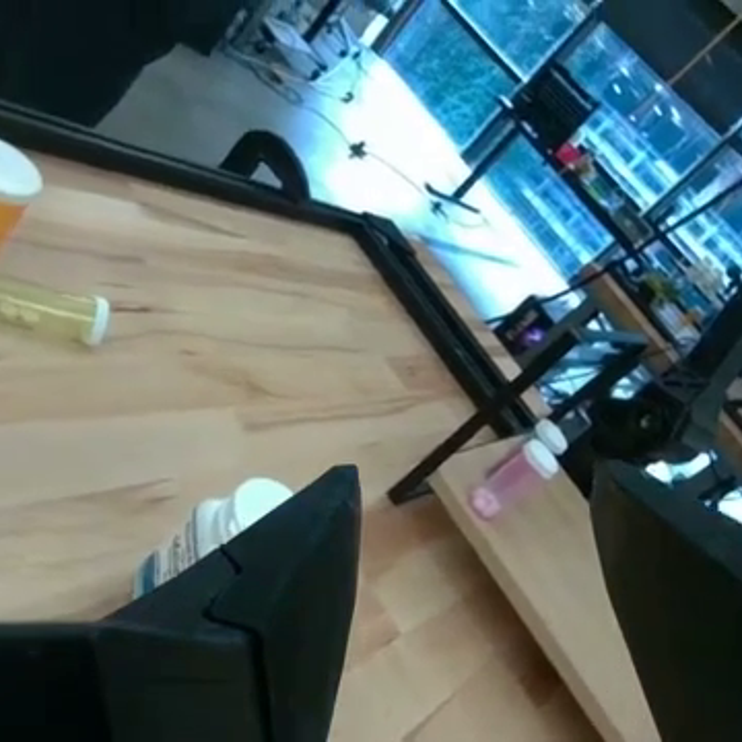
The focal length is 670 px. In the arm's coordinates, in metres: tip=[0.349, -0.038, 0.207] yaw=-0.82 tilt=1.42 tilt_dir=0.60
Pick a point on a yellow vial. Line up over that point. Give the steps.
Yellow vial: at (44, 310)
Where the gripper would land: below the picture
Offset right in the picture ≈ -0.092 m
Offset up in the picture ≈ 0.234 m
Picture right, in the arm's axes = (cos(yaw), sin(yaw)) = (cos(-0.82), sin(-0.82)) = (0.682, -0.731)
Picture up, in the arm's axes = (-sin(yaw), cos(yaw)) = (0.731, 0.682)
Move = offset right × picture right + offset up × picture up = -0.092 × (0.682, -0.731) + 0.234 × (0.731, 0.682) = (0.108, 0.227) m
Target = tip + move = (0.349, -0.038) + (0.108, 0.227) = (0.457, 0.189) m
Length of the move = √(0.108² + 0.227²) = 0.251 m
Lined up already (within 0.02 m)? 0.251 ≥ 0.02, so no
